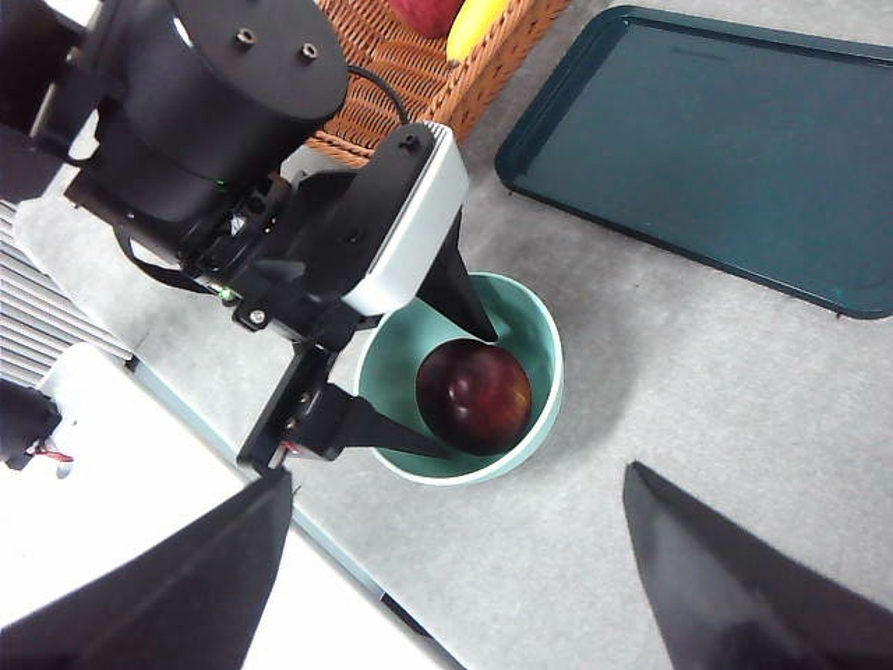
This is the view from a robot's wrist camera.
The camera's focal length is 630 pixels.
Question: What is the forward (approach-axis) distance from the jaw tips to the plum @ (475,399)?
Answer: It's 17.3 cm.

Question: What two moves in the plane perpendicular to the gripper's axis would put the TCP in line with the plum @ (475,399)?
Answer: The gripper should go 0.8 cm to the right and 7.1 cm down.

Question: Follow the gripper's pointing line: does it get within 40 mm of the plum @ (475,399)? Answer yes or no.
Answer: no

